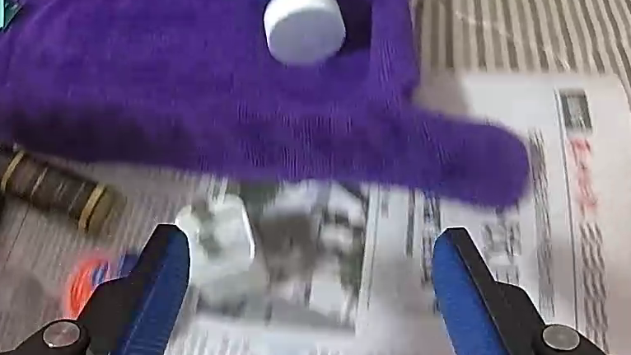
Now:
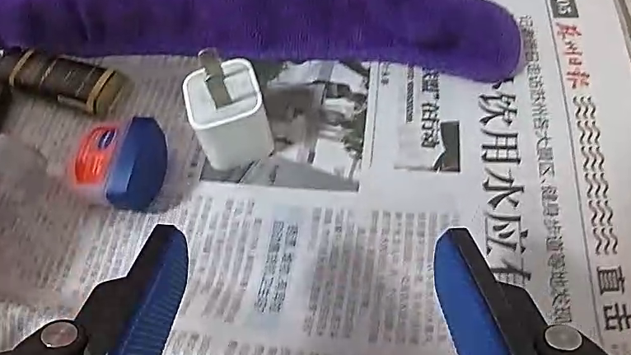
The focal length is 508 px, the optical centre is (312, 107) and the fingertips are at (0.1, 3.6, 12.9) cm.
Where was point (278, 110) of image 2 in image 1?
[273, 241]
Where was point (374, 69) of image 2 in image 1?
[373, 195]
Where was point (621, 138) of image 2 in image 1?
[626, 268]
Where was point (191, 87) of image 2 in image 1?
[184, 227]
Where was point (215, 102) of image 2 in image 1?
[207, 249]
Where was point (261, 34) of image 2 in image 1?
[256, 153]
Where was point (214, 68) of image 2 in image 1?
[206, 213]
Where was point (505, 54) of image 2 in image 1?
[511, 182]
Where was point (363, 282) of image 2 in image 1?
out of view
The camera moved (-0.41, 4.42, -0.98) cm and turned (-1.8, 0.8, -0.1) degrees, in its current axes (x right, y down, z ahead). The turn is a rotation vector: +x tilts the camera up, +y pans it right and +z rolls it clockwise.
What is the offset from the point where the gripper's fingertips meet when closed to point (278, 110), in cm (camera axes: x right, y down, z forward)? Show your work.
In image 1: (273, 241)
Lens distortion: small
Corrected for the turn = (273, 241) rotated by (1.8, -0.8, 0.1) degrees = (266, 224)
Disparity in y = 224 - 110 = 114 px
Pixels from centre = 224 - 107 = 117 px
Depth = (focal length · move down - pixels from centre · move ahead) / disparity = (508 · 4.42 - 117 · (-0.98)) / 114 = (2245.36 - (-114.66)) / 114 = 2360.02 / 114 = 20.7 cm
Right of the camera = (x - centre x) · depth / focal length = (278 - 312) · 20.7 / 508 = -1.4 cm
Down from the camera = (y - centre y) · depth / focal length = (110 - 107) · 20.7 / 508 = 0.1 cm
From the fingertips = (right, down, depth) - fingertips = (-1.4, 0.1, 20.7) - (0.1, 3.6, 12.9) = (-1.5, -3.5, 7.8) cm
Between the fingers? no
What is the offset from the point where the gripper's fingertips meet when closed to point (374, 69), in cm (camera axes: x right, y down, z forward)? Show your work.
In image 1: (373, 195)
Lens distortion: small
Corrected for the turn = (373, 195) rotated by (1.8, -0.8, 0.1) degrees = (365, 179)
Disparity in y = 179 - 69 = 110 px
Pixels from centre = 179 - 107 = 72 px
Depth = (focal length · move down - pixels from centre · move ahead) / disparity = (508 · 4.42 - 72 · (-0.98)) / 110 = (2245.36 - (-70.56)) / 110 = 2315.92 / 110 = 21.1 cm
Right of the camera = (x - centre x) · depth / focal length = (374 - 312) · 21.1 / 508 = 2.6 cm
Down from the camera = (y - centre y) · depth / focal length = (69 - 107) · 21.1 / 508 = -1.6 cm
From the fingertips = (right, down, depth) - fingertips = (2.6, -1.6, 21.1) - (0.1, 3.6, 12.9) = (2.5, -5.2, 8.2) cm
Between the fingers? no
